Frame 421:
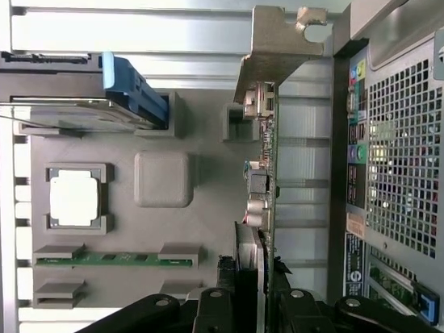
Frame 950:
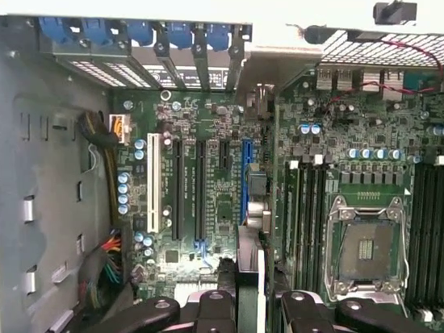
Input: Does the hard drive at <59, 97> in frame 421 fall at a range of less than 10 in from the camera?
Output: Yes.
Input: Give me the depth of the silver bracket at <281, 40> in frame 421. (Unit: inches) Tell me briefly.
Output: Somewhere near 4.0 in.
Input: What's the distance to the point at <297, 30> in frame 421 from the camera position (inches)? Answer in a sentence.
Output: The camera is 4.0 in from the point at <297, 30> in frame 421.
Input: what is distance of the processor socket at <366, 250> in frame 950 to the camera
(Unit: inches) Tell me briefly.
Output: About 11.5 in from the camera.
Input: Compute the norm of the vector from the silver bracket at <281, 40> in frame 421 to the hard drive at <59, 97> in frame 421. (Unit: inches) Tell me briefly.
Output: 4.2 in or so.
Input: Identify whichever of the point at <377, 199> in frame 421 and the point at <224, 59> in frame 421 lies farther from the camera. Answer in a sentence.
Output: The point at <224, 59> in frame 421 is the more distant one.
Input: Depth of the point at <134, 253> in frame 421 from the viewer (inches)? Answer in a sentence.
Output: It's about 11.8 in away.
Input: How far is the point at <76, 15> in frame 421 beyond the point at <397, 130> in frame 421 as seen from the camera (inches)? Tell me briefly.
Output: 4.1 in behind.
